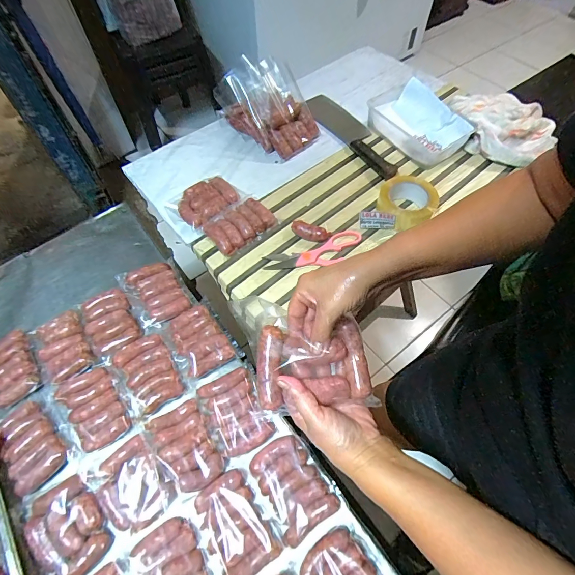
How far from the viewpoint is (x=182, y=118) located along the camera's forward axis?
207.5 centimetres

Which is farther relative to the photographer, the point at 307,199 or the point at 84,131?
the point at 84,131

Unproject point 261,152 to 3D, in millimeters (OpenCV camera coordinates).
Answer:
(-63, -322, 823)

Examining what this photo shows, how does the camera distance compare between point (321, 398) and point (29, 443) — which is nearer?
point (321, 398)

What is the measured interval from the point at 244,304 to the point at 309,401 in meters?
0.305

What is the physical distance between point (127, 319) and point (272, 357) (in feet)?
1.309

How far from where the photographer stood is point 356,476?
13.43 inches

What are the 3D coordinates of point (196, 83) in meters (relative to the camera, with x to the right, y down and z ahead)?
(-0.508, -1.140, 1.930)

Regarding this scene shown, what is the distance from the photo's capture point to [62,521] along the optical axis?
0.501m

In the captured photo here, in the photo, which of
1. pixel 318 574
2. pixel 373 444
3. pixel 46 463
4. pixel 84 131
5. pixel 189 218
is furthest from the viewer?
pixel 84 131

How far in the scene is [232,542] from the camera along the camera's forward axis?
0.481 m

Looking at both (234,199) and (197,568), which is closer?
(197,568)

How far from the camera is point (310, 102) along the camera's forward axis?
35.64 inches

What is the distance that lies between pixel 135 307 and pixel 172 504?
0.349 metres

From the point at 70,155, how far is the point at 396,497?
1643 mm

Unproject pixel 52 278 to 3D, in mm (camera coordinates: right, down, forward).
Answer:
(-510, -20, 749)

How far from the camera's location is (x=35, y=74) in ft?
3.737

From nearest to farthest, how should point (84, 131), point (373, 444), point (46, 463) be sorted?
point (373, 444) → point (46, 463) → point (84, 131)

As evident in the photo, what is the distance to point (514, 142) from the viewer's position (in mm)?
758

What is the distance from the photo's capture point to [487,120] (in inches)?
29.54

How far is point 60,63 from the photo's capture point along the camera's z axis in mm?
1462

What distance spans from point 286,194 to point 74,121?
106.9 cm

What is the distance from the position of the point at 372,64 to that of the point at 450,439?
1008 millimetres
